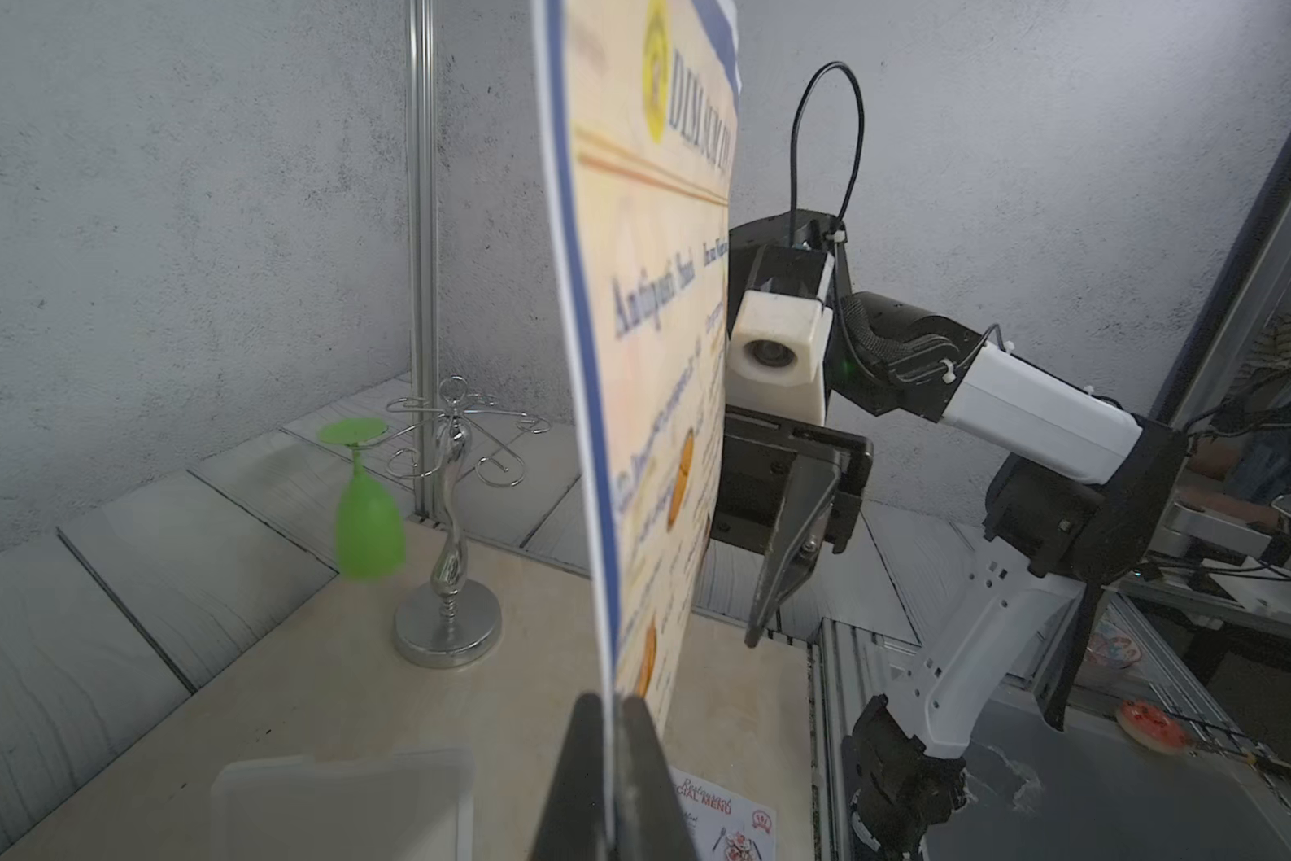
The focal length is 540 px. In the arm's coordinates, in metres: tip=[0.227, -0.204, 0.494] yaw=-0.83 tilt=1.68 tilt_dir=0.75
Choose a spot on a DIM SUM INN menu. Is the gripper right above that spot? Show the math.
DIM SUM INN menu: pixel (632, 4)
Going straight down, the gripper lands at: (595, 710)
Gap right in the picture: about -0.004 m
Gap up in the picture: about 0.018 m
Picture right, in the arm's axes = (cos(yaw), sin(yaw)) = (cos(-0.83), sin(-0.83)) = (0.675, -0.738)
Picture up, in the arm's axes = (-sin(yaw), cos(yaw)) = (0.738, 0.675)
Move = gap right * picture right + gap up * picture up = -0.004 * (0.675, -0.738) + 0.018 * (0.738, 0.675) = (0.011, 0.015) m
Goal = tip + move = (0.227, -0.204) + (0.011, 0.015) = (0.238, -0.189) m
Length of the move = sqrt(0.011^2 + 0.015^2) = 0.019 m
Lined up (within 0.02 m)? 0.019 < 0.02, so yes
